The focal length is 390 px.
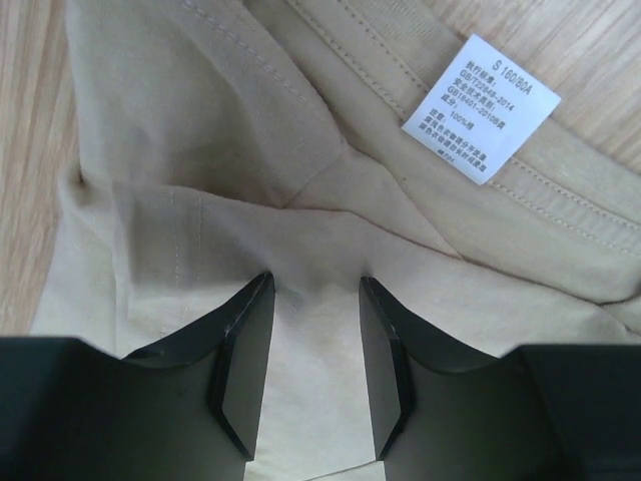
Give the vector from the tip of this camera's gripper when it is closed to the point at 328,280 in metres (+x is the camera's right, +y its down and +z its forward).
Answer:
(0.005, -0.003, 0.000)

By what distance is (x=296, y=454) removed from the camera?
237 millimetres

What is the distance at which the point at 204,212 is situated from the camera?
0.13 m

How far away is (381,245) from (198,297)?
75 millimetres

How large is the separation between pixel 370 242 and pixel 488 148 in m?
0.05

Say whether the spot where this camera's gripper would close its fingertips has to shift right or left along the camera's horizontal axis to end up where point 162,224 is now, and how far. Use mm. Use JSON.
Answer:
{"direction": "left", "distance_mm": 53}

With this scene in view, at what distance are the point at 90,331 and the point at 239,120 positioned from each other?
131 mm

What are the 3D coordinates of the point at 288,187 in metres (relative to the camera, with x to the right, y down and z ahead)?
(-0.011, -0.017, 0.127)

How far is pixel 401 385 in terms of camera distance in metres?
0.08

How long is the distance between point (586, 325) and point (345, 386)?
0.11 meters

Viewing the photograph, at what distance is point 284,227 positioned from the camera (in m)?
0.14

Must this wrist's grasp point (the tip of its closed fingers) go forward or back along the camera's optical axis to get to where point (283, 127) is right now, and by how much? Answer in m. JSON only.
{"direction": "back", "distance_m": 0.034}

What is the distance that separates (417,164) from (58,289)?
0.16 metres

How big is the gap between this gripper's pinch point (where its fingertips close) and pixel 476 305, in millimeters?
64

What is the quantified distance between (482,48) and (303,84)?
47 mm

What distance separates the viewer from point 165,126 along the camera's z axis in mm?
116

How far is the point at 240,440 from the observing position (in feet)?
0.31

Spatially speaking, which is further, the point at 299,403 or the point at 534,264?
the point at 299,403

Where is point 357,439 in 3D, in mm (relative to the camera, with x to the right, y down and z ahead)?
(20, 112, 220)

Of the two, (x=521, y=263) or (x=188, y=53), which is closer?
(x=188, y=53)

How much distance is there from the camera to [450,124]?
0.364 feet

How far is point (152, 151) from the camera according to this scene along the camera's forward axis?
0.12 metres

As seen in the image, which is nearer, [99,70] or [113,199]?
[99,70]

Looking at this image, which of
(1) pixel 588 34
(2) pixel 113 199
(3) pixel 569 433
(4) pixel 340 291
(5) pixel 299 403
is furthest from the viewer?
(5) pixel 299 403

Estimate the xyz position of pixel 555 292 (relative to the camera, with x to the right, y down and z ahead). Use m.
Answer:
(0.088, 0.020, 0.147)

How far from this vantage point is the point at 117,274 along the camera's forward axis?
0.15 metres

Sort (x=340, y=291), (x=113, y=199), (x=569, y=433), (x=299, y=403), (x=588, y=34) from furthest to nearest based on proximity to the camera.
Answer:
1. (x=299, y=403)
2. (x=340, y=291)
3. (x=113, y=199)
4. (x=588, y=34)
5. (x=569, y=433)
